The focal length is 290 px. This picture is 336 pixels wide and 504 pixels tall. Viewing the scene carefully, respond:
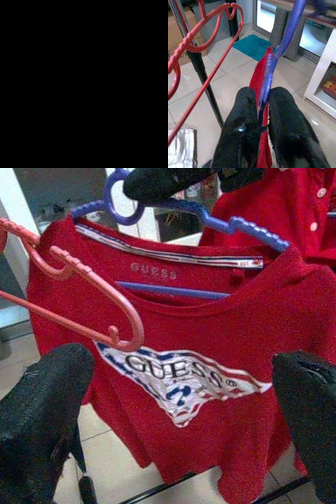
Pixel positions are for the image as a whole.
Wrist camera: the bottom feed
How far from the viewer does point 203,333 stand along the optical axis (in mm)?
311

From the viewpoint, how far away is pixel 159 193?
206mm

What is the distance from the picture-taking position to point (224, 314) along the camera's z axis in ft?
0.928

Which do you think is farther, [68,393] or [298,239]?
[298,239]

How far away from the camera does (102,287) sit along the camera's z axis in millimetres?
183

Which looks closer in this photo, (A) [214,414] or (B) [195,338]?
(B) [195,338]

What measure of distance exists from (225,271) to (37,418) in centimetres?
23.5

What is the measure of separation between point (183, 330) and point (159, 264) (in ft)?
0.256

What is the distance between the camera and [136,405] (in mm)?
472

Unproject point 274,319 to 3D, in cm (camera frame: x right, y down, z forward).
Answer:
(10.0, -1.6, 26.8)

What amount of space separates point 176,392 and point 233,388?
8.6 centimetres

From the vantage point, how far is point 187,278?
281 mm

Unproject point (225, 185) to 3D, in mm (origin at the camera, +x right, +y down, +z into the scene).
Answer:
(42, -111, 208)

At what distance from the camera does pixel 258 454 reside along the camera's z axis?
0.451 m

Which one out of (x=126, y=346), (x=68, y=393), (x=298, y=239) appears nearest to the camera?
(x=68, y=393)

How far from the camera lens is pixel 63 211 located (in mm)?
934

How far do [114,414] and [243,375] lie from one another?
0.288 m
